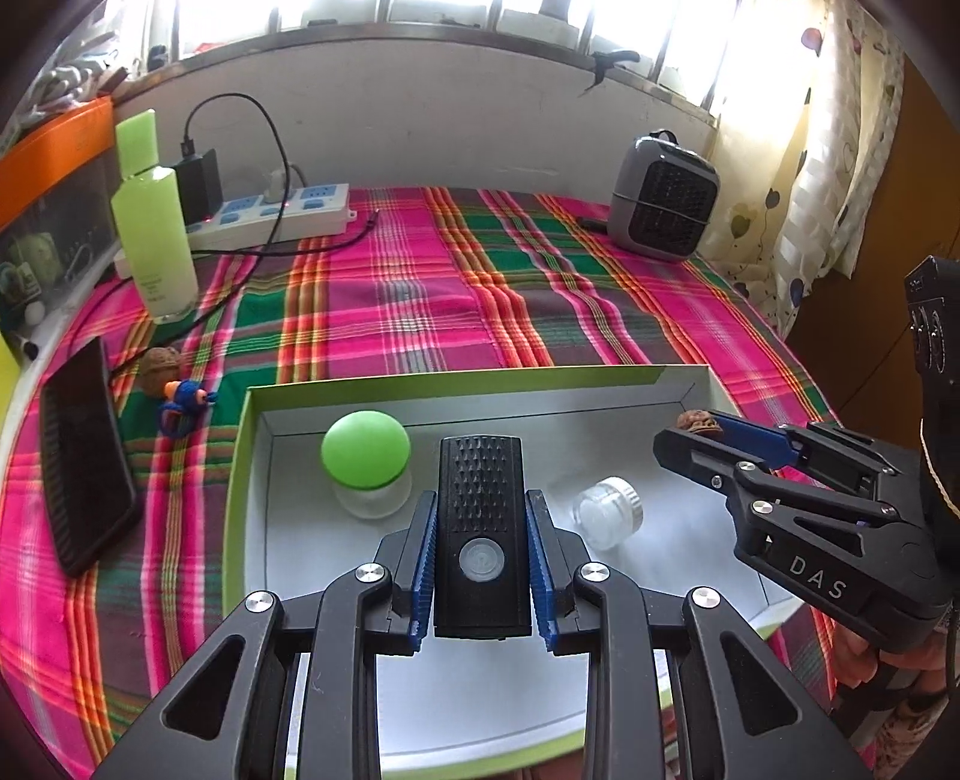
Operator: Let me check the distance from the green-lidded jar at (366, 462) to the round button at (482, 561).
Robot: 0.055 metres.
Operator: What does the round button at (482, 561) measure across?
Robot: 0.013 metres.
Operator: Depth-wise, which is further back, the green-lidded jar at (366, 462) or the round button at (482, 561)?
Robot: The green-lidded jar.
